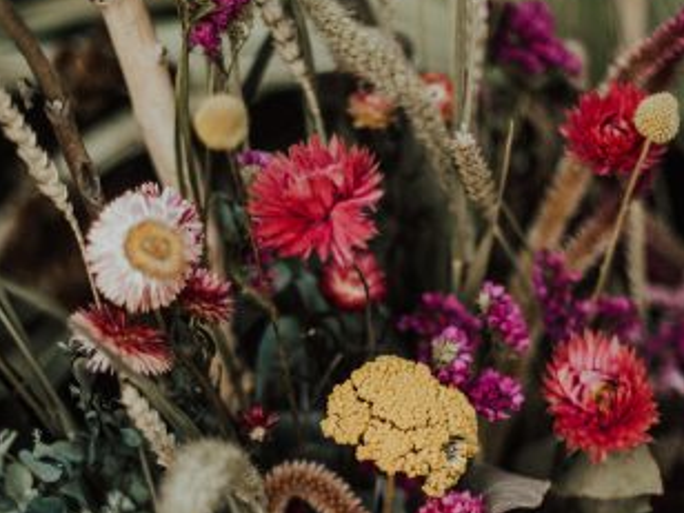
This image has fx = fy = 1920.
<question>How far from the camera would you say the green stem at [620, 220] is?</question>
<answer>71.4 centimeters</answer>
